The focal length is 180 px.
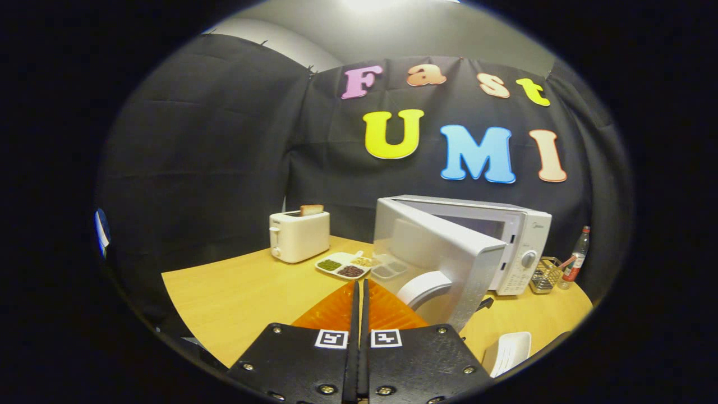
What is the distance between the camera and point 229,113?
0.590 meters

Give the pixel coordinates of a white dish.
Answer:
(507, 352)

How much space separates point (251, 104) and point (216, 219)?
0.699 meters

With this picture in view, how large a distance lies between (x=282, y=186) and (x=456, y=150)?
92.9 centimetres

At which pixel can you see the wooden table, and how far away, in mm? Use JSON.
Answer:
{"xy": [236, 292], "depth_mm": 309}

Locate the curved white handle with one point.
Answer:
(428, 287)

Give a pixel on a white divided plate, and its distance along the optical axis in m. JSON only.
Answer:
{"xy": [343, 266], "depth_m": 0.512}

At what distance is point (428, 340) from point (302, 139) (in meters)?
1.117

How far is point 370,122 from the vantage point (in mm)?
856

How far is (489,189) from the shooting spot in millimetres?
635

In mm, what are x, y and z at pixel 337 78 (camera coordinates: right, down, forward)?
(-175, -983, 896)

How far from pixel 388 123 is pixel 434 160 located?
32.1cm

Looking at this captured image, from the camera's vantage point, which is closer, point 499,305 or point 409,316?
point 409,316

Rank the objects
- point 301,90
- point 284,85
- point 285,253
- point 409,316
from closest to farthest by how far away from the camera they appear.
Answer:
point 409,316 < point 285,253 < point 284,85 < point 301,90

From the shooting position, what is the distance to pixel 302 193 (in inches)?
38.54

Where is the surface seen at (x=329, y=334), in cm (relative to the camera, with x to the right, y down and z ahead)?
(-1.6, 6.6, 6.4)

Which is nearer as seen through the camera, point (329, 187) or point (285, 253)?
point (285, 253)

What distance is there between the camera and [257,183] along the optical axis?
838mm

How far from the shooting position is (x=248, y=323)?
217 millimetres

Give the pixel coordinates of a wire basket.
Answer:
(544, 276)

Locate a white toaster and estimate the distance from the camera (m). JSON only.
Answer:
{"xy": [299, 235], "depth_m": 0.537}

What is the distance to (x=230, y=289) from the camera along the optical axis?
12.34 inches

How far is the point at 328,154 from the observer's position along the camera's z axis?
3.051 ft
